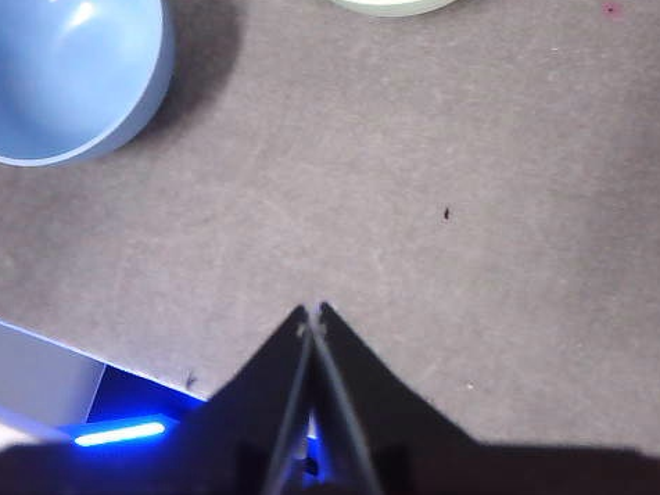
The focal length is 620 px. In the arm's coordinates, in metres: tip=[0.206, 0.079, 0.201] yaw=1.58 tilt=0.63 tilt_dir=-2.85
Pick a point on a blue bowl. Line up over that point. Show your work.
Blue bowl: at (49, 39)
Spot straight below the gripper: (386, 337)
Error right in the picture ~ -0.205 m
Error up in the picture ~ 0.181 m
Picture right, in the arm's axes = (cos(yaw), sin(yaw)) = (cos(1.58), sin(1.58)) = (-0.009, 1.000)
Picture up, in the arm's axes = (-sin(yaw), cos(yaw)) = (-1.000, -0.009)
Move = error right * picture right + error up * picture up = -0.205 * (-0.009, 1.000) + 0.181 * (-1.000, -0.009) = (-0.179, -0.207) m
Goal = tip + move = (0.206, 0.079) + (-0.179, -0.207) = (0.027, -0.128) m
Distance to move = sqrt((-0.179)**2 + (-0.207)**2) = 0.274 m
Lined up before the move (within 0.02 m)? 0.274 >= 0.02, so no
